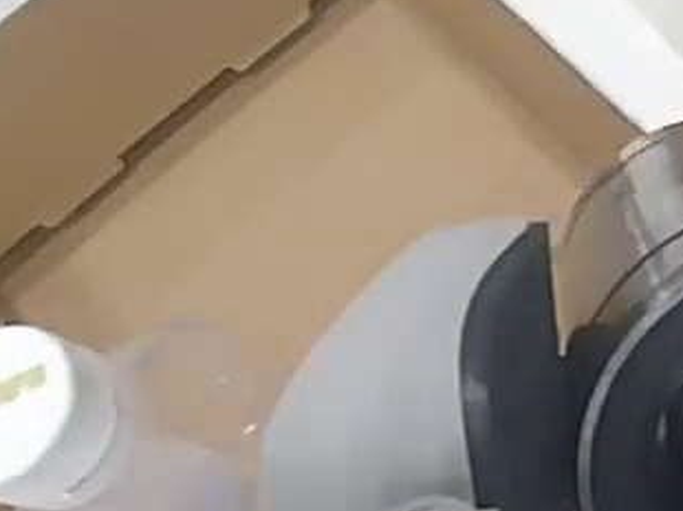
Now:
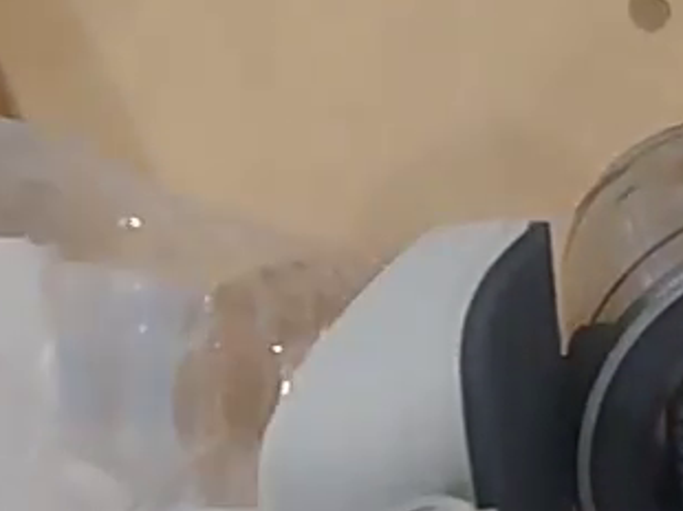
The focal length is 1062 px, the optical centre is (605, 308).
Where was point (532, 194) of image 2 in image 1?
hidden
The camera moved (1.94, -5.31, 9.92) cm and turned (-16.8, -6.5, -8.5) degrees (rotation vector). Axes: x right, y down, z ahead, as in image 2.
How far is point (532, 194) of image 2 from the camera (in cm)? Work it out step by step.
In image 1: hidden, so can't triangulate
Estimated depth ≈ 25.5 cm
